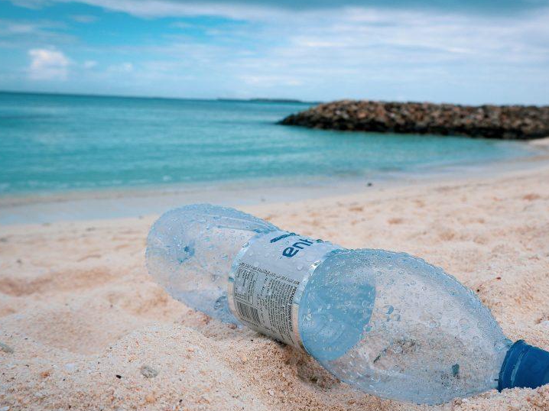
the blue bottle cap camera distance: 25.8 cm
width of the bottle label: 4.4 cm
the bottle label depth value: 30.3 cm
